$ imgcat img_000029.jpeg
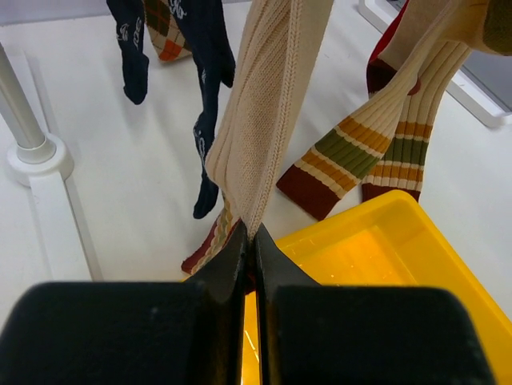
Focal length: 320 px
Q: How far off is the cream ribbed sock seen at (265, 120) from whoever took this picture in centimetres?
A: Approximately 12.2 centimetres.
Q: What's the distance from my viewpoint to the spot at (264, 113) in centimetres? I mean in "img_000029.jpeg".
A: Approximately 12.2 centimetres.
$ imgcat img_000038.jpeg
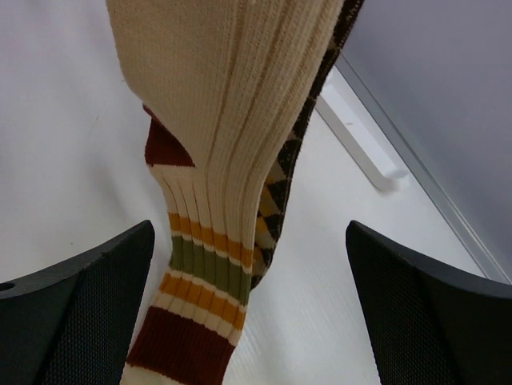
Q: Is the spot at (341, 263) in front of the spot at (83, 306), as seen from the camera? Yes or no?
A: No.
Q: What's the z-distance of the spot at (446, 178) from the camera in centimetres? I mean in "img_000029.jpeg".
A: Approximately 44.4 centimetres.
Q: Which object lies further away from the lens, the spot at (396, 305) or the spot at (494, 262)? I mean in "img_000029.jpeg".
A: The spot at (494, 262).
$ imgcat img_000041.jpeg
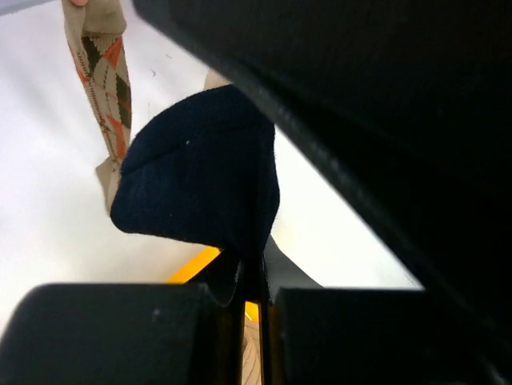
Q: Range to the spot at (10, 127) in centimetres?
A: Approximately 39.3 centimetres.
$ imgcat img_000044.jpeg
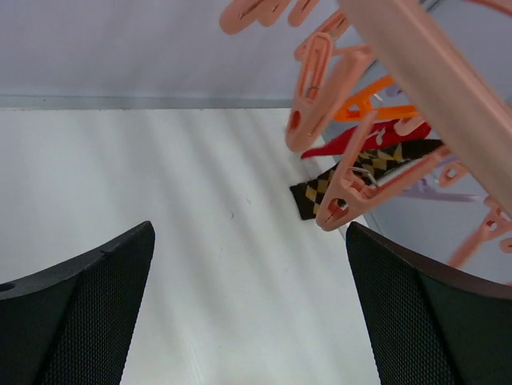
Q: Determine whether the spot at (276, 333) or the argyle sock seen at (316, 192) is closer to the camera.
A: The spot at (276, 333).
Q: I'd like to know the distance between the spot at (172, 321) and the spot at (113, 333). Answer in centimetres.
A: Approximately 29.1 centimetres.
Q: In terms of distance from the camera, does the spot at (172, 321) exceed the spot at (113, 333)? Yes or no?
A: Yes.
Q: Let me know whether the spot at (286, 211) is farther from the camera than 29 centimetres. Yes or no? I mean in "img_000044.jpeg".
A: Yes.
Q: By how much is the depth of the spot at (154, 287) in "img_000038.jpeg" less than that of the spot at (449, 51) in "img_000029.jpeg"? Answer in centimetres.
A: 6.1 centimetres.
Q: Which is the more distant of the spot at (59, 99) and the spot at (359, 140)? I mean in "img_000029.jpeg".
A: The spot at (59, 99).
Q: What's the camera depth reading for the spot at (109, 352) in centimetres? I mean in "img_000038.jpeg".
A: Approximately 10.3 centimetres.
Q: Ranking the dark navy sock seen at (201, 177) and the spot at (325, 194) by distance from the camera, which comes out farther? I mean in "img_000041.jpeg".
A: The spot at (325, 194).
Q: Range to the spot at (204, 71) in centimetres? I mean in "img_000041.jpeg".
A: Approximately 49.4 centimetres.
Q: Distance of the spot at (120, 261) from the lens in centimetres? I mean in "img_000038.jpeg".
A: Approximately 11.2 centimetres.
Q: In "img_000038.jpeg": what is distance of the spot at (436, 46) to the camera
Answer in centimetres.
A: Approximately 42.7 centimetres.
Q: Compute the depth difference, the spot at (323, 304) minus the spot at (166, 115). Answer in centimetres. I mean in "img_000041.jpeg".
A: Approximately -7.1 centimetres.
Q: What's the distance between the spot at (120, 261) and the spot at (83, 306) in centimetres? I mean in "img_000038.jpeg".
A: Approximately 2.5 centimetres.
